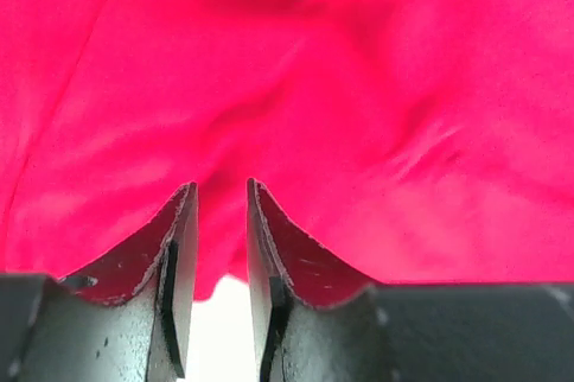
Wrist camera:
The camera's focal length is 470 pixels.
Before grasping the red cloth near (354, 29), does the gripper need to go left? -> No
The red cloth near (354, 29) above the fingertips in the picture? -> Yes
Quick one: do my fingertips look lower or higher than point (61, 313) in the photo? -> Higher
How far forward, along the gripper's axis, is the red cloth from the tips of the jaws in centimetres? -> 9.2 centimetres
